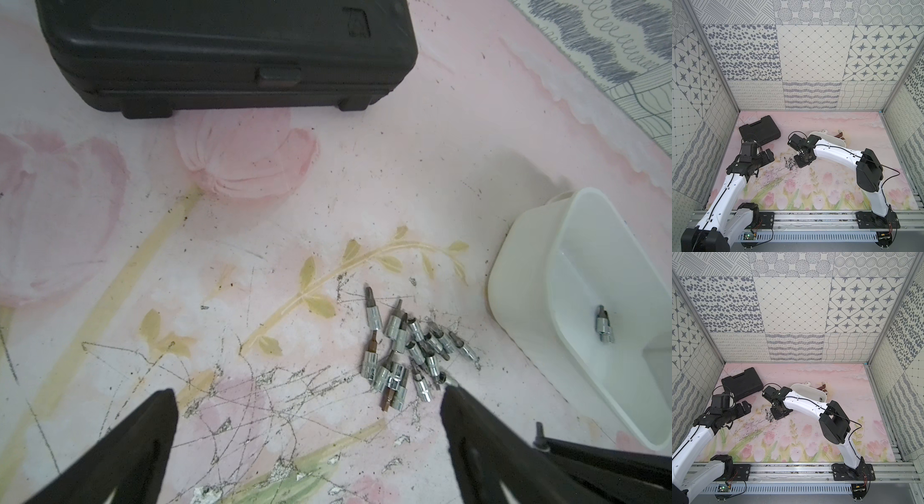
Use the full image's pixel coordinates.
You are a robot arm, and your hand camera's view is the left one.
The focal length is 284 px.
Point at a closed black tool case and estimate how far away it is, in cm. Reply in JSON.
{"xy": [216, 47], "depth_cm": 15.4}
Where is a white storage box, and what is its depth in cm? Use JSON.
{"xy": [522, 270], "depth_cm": 26.4}
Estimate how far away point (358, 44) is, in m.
0.190
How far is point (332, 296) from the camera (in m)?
0.234
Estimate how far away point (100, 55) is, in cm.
13.6
